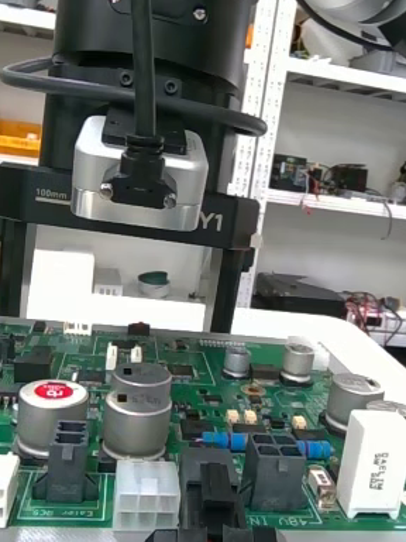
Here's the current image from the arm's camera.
<question>Of the spot at pixel (x=183, y=384) and the spot at pixel (x=28, y=410), is the latter farther from the camera?</question>
<answer>Nope</answer>
<question>Given the spot at pixel (x=0, y=469) and the spot at pixel (x=382, y=82), return the one farther from the camera.</question>
<answer>spot at pixel (x=382, y=82)</answer>
<question>How far back from the lens is the spot at pixel (x=219, y=113), in meters? Roughly is fine.</question>
<answer>0.24</answer>
<question>Find the distance between the spot at pixel (x=224, y=28) and the spot at pixel (x=28, y=410). Measure in meters. Roughly is fine.</question>
<answer>0.19</answer>
<question>So how far away from us is the spot at pixel (x=224, y=28) in this picture, in meters? Roughly is fine.</question>
<answer>0.26</answer>
<question>Please tell me the depth of the spot at pixel (x=275, y=352) as seen from the camera. Measure in meters. Roughly is fine.</question>
<answer>0.27</answer>
<question>What is the direct line distance between the spot at pixel (x=275, y=352) and the spot at pixel (x=219, y=113), in meters? Roughly is fine.</question>
<answer>0.11</answer>
